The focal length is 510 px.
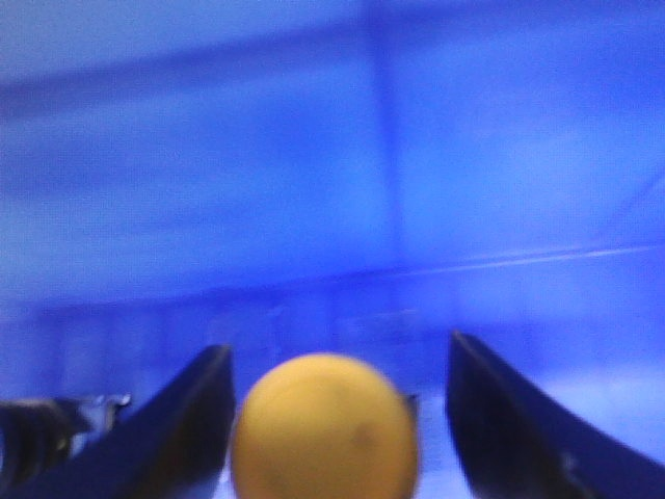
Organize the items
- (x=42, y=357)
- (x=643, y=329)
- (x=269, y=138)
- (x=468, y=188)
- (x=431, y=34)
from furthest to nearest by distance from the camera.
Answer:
(x=42, y=357) → (x=643, y=329) → (x=468, y=188) → (x=269, y=138) → (x=431, y=34)

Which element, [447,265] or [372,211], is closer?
[372,211]

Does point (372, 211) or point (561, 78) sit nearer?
point (561, 78)

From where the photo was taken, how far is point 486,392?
9.8 cm

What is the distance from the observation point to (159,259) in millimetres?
145

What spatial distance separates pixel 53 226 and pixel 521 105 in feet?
0.340

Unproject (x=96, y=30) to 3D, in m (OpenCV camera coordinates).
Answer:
(-0.030, -0.026, 0.065)

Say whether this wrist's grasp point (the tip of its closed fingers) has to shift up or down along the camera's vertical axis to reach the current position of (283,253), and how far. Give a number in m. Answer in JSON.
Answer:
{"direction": "up", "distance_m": 0.028}

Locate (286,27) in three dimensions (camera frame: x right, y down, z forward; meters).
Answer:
(-0.007, -0.028, 0.067)

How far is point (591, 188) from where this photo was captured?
122 mm

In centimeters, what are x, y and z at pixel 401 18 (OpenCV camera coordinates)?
(0.9, -2.9, 6.7)

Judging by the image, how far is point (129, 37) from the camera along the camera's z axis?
0.066m

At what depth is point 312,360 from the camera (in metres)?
0.103

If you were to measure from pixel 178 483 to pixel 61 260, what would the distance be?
7.8 centimetres

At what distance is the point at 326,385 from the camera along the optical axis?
0.325 ft

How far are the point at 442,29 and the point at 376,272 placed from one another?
0.370ft

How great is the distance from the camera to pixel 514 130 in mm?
95

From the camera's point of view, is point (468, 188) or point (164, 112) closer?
point (164, 112)

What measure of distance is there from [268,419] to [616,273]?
128mm

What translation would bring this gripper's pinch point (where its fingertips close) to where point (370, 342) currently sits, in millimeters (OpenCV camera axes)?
(11, 3, 56)

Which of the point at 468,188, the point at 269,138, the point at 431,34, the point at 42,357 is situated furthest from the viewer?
the point at 42,357

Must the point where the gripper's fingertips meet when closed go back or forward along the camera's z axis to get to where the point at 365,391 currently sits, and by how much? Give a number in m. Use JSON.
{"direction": "back", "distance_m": 0.018}

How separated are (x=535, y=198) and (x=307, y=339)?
90mm

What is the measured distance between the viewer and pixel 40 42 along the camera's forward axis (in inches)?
2.59

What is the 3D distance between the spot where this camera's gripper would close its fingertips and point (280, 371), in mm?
20

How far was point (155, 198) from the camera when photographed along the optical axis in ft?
0.357
